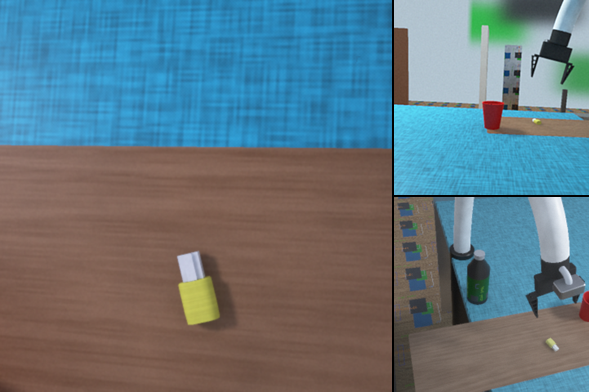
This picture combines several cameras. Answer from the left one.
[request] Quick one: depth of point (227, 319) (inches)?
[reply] 9.9in.
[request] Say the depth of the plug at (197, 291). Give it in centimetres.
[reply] 24.2cm.
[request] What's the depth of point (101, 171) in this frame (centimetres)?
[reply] 27.0cm.
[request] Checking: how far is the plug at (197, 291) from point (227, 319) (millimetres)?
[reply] 26mm.
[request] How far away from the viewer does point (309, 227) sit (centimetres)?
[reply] 24.8cm.
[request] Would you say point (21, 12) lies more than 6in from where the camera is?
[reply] Yes.
